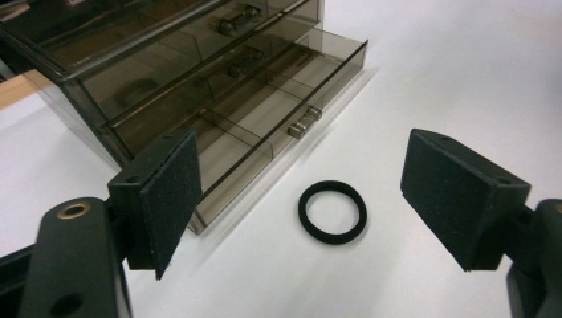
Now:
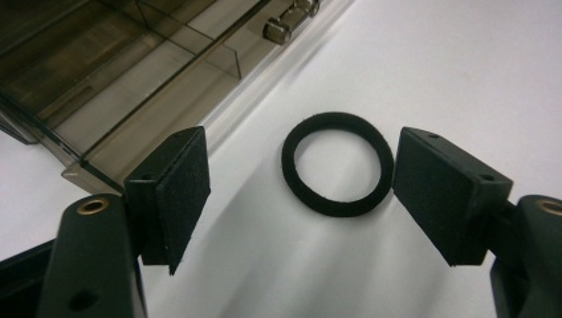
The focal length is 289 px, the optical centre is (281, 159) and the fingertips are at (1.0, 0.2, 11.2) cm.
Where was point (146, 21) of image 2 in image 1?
[214, 120]
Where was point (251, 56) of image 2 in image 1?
[279, 144]
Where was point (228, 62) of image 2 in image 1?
[266, 148]
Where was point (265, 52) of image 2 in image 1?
[287, 142]
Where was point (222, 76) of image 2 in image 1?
[261, 156]
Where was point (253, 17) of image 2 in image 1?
[283, 124]
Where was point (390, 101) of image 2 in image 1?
[367, 173]
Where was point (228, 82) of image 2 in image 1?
[265, 160]
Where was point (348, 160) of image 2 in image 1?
[340, 210]
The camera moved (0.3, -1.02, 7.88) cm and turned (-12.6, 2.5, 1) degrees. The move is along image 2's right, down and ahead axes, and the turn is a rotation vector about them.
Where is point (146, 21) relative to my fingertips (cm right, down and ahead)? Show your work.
Match in image 1: (214, 120)
Lens distortion: small
Corrected for the turn = (214, 120) rotated by (12.6, -2.5, -1) degrees = (195, 53)
Shift in x = 195 - 146 = 49 px
Pixels from centre = 195 - 281 = -86 px
Depth = (focal length × move right - pixels from centre × move ahead) / shift = (289 × 0.3 - (-86) × 7.88) / 49 = (86.7 - (-677.68)) / 49 = 764.38 / 49 = 15.6 cm
Right of the camera = (x - centre x) × depth / focal length = (146 - 281) × 15.6 / 289 = -7.3 cm
Down from the camera = (y - centre y) × depth / focal length = (21 - 159) × 15.6 / 289 = -7.4 cm
Offset = (right, down, depth) - fingertips = (-7.3, -7.4, 15.6) - (1.0, 0.2, 11.2) = (-8.3, -7.6, 4.4) cm
Between the fingers? no
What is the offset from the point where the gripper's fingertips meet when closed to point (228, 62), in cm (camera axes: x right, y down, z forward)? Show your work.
Match in image 1: (266, 148)
Lens distortion: small
Corrected for the turn = (266, 148) rotated by (12.6, -2.5, -1) degrees = (252, 83)
Shift in x = 252 - 228 = 24 px
Pixels from centre = 252 - 281 = -29 px
Depth = (focal length × move right - pixels from centre × move ahead) / shift = (289 × 0.3 - (-29) × 7.88) / 24 = (86.7 - (-228.52)) / 24 = 315.22 / 24 = 13.1 cm
Right of the camera = (x - centre x) × depth / focal length = (228 - 281) × 13.1 / 289 = -2.4 cm
Down from the camera = (y - centre y) × depth / focal length = (62 - 159) × 13.1 / 289 = -4.4 cm
Offset = (right, down, depth) - fingertips = (-2.4, -4.4, 13.1) - (1.0, 0.2, 11.2) = (-3.4, -4.6, 1.9) cm
Between the fingers? no
